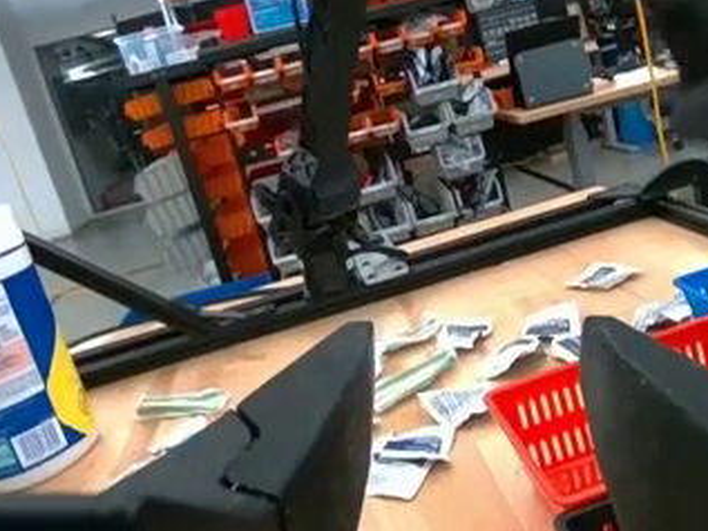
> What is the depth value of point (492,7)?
4.684 m.
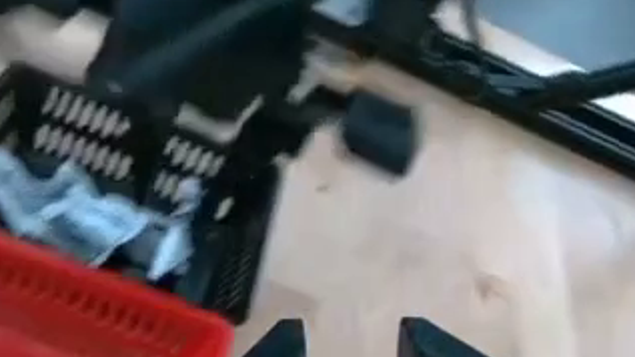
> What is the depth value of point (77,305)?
0.273 m.
